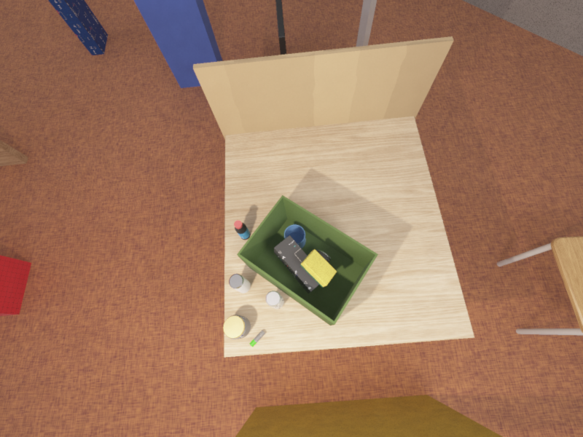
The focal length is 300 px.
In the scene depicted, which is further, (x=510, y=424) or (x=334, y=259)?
(x=510, y=424)

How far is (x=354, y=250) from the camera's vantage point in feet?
3.44

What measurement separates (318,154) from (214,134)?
3.929ft

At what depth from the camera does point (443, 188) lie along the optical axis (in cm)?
199.1

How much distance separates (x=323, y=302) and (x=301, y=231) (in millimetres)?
286

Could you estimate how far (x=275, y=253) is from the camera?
1.08 meters

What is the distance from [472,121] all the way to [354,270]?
5.658 feet

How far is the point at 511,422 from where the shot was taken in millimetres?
1516

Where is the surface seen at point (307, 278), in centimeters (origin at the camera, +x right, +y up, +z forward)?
(5.3, -20.4, 100.6)

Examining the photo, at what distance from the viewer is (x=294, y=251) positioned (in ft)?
3.40

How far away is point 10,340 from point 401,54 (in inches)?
102.37

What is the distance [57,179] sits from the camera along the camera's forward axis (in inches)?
86.50

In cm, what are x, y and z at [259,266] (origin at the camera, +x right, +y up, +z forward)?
(-12.6, -19.3, 118.2)

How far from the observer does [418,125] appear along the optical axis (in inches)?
85.65

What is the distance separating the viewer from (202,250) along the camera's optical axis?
1936 mm

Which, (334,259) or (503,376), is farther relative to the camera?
(503,376)

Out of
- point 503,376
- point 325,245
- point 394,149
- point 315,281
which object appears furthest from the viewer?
point 503,376
